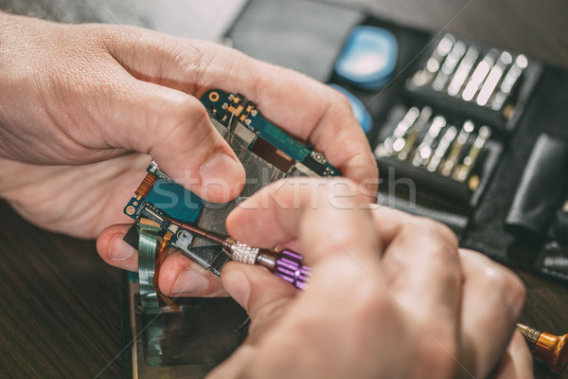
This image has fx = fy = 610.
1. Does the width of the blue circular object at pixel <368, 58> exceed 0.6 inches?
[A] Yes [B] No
A
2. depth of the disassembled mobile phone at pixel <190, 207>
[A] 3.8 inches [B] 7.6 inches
B
